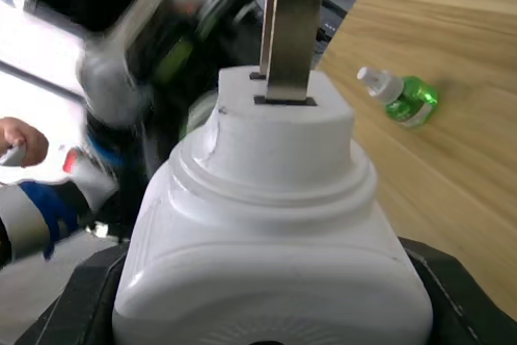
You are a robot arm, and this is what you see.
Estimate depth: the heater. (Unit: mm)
64 mm
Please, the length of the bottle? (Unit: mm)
81 mm
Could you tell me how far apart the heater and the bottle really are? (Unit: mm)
391 mm
